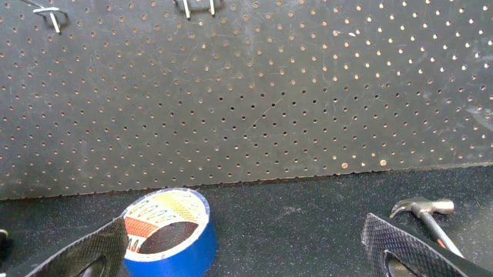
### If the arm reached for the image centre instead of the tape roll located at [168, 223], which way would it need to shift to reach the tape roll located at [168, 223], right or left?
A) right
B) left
B) left

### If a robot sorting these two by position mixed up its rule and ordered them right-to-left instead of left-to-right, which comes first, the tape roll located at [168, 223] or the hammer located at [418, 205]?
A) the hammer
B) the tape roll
A) the hammer

